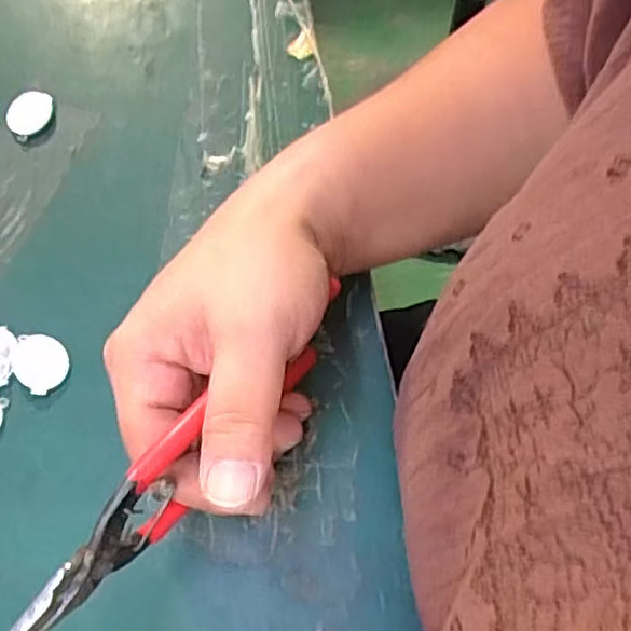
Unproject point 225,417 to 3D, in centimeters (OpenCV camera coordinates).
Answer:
(-2.6, 3.0, 20.9)

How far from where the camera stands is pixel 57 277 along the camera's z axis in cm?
31.9

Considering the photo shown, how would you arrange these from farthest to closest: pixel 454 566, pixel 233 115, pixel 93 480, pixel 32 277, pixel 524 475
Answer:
pixel 233 115 → pixel 32 277 → pixel 93 480 → pixel 454 566 → pixel 524 475

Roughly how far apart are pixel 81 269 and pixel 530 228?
0.20 meters

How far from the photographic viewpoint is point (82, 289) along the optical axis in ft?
1.04

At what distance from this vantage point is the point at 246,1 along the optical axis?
382 millimetres

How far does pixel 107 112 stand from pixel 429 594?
10.51 inches

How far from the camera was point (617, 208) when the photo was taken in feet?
0.57

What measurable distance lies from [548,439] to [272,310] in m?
0.09

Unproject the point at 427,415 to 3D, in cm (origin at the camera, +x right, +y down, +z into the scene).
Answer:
(3.8, 3.4, 24.4)

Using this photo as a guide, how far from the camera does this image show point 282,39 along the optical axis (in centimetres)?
37.3

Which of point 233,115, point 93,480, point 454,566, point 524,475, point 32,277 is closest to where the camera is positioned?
point 524,475

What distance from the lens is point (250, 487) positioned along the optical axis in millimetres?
207

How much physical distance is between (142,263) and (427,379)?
0.477 ft

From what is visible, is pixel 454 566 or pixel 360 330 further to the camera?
pixel 360 330

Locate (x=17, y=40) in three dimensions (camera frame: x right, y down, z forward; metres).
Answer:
(-0.154, -0.142, 0.373)

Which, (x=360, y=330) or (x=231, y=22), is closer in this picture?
(x=360, y=330)

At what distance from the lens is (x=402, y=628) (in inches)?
10.27

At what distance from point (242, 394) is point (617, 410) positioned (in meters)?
0.10

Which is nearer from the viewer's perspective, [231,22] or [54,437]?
[54,437]

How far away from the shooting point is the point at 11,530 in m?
0.28

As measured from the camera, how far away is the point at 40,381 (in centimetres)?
29.7

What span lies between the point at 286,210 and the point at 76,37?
0.688ft
